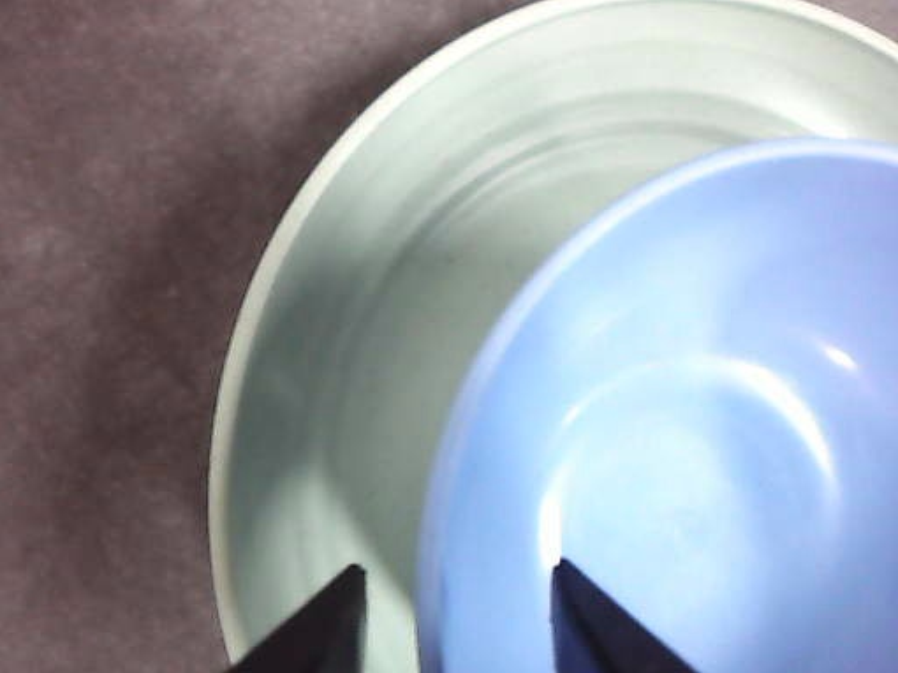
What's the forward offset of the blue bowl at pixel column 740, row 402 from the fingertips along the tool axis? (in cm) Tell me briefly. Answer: Estimated 5.4 cm.
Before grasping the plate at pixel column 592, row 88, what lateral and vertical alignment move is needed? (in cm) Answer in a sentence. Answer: Shift 2.6 cm right and 7.2 cm up.
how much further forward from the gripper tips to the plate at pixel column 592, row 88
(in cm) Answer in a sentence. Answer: That'd be 7.2 cm.
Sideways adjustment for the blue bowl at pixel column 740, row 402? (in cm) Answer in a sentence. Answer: That's 5.8 cm right.
